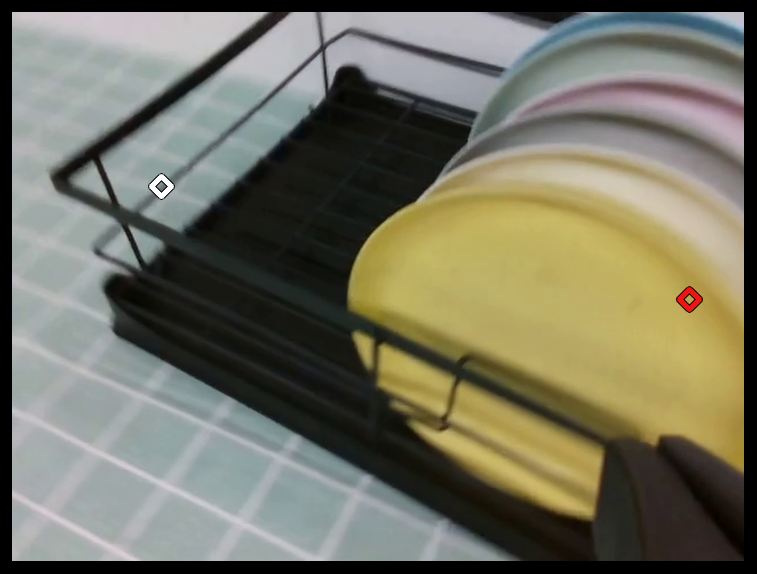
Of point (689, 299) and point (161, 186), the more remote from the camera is point (161, 186).
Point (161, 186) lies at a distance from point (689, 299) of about 16.0 inches.
